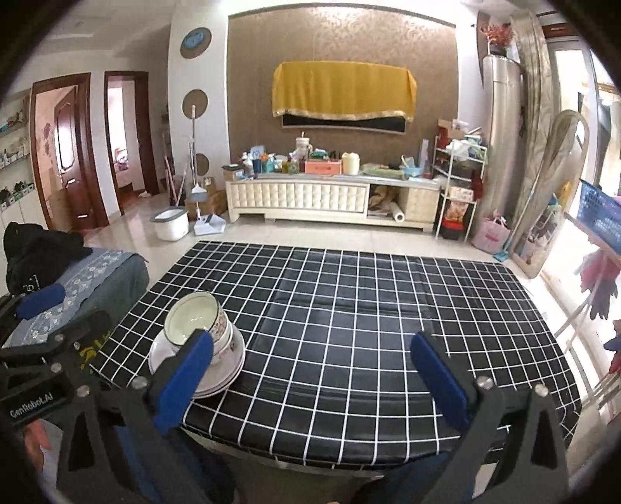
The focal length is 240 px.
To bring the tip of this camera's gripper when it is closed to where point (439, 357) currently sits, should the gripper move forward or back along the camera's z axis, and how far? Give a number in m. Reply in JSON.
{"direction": "back", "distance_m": 0.041}

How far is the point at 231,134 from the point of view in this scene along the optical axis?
1921 millimetres

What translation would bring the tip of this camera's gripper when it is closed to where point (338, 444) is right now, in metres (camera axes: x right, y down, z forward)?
(0.038, 0.233, 0.148)

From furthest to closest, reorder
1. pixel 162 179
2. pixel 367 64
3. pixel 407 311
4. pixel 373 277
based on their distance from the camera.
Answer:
1. pixel 162 179
2. pixel 367 64
3. pixel 373 277
4. pixel 407 311

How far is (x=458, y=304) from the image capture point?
52.7 cm

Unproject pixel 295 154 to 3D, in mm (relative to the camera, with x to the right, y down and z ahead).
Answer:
(-122, -824, 1659)

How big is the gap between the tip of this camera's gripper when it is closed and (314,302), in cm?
42.2

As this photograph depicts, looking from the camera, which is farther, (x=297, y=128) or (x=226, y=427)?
(x=297, y=128)

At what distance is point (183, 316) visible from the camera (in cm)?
35.2

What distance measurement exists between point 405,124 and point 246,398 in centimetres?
209.9

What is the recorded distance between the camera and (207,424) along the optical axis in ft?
0.951

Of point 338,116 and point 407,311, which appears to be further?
point 338,116

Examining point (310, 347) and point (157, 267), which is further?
point (157, 267)

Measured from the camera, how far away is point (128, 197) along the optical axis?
119.93 inches

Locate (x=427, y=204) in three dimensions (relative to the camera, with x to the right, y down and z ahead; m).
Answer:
(0.946, -0.482, 1.731)

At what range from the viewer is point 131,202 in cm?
286.8

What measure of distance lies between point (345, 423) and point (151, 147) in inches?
157.48

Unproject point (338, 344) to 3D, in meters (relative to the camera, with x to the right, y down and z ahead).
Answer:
(0.053, 0.160, 0.447)

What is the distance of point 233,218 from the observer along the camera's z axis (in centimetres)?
199.6

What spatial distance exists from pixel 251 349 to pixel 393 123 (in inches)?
77.51

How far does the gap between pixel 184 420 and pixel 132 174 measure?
444.1 centimetres

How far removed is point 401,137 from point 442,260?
1.536 meters

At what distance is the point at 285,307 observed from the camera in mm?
534

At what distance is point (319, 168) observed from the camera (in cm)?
168.3

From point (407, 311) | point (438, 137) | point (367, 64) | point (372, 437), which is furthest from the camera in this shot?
point (438, 137)

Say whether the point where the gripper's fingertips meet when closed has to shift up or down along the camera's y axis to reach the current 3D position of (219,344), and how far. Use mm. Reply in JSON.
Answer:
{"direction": "down", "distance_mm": 88}

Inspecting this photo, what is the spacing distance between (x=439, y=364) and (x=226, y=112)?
2377 millimetres
